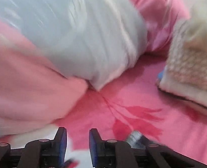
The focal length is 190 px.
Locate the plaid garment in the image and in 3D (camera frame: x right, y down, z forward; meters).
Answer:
[135, 138], at (0.050, 0.083, 0.282)

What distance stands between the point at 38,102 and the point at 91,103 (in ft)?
0.384

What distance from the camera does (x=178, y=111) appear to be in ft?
1.167

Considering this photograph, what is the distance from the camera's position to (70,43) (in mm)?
257

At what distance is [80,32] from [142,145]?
0.624ft

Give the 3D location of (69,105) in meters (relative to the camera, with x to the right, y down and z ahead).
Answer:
(-0.059, 0.037, 0.321)

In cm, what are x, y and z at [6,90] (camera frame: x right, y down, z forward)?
(-12.5, 0.8, 22.2)

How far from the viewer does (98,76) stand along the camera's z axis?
1.185 ft

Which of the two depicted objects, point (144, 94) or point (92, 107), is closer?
point (92, 107)

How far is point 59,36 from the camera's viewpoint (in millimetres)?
241

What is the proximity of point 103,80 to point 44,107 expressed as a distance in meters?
0.149

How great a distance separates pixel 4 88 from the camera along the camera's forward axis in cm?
22.0

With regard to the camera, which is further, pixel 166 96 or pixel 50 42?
pixel 166 96

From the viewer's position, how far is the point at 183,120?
1.089ft

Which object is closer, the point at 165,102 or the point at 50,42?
the point at 50,42

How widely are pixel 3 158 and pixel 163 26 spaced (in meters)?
0.506

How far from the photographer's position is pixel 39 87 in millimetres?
258

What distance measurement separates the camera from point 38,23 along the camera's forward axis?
0.717ft
